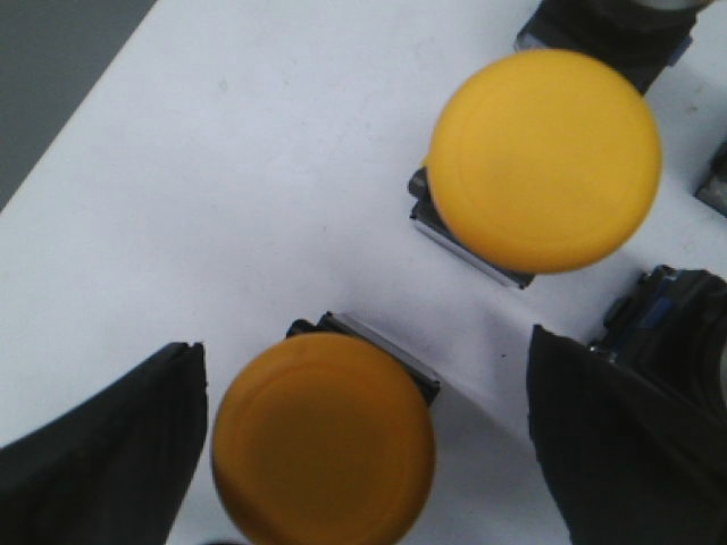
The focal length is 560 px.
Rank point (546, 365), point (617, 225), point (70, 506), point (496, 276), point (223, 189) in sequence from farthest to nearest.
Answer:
point (223, 189) → point (496, 276) → point (546, 365) → point (617, 225) → point (70, 506)

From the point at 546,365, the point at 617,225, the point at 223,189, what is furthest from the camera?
the point at 223,189

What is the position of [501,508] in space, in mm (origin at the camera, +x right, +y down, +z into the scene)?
(39, 74, 159)

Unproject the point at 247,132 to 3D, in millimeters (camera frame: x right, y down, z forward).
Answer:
(-37, -36, 176)

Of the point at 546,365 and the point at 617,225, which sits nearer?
the point at 617,225

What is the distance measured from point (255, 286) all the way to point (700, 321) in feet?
0.385

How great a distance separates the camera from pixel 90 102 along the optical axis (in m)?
0.182

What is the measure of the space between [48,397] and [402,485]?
135 mm

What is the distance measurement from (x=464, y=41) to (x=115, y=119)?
0.113 m

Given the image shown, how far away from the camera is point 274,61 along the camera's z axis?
0.583 feet

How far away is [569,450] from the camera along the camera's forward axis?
0.100 metres

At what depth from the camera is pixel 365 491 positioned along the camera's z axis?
90 mm

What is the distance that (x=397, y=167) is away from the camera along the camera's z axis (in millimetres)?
171

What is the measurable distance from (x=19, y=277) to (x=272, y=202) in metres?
0.084

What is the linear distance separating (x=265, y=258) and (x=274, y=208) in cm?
1.6

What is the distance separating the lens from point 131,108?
18.0cm

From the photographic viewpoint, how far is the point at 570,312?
0.163m

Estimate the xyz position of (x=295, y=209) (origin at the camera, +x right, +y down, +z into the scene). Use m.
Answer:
(-0.021, -0.012, 0.173)

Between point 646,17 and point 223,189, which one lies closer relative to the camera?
point 646,17

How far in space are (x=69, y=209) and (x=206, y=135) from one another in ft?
0.163

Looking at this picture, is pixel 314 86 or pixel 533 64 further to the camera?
pixel 314 86

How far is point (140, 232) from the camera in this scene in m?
0.177

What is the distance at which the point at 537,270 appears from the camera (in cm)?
9.5
